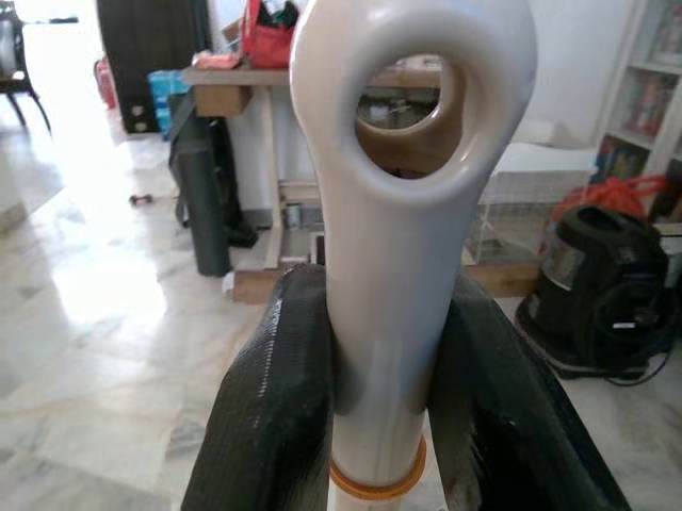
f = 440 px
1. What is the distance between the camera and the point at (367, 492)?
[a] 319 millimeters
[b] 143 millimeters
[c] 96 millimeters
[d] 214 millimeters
c
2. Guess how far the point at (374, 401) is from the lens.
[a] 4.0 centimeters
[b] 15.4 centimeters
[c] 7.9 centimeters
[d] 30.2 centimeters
c
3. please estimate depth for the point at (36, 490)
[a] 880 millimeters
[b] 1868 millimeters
a
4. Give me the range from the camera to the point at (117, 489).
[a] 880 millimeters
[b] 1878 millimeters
a
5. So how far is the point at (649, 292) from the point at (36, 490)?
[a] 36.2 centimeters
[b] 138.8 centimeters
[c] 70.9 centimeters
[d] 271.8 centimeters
b
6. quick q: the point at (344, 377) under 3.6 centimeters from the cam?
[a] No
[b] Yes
a
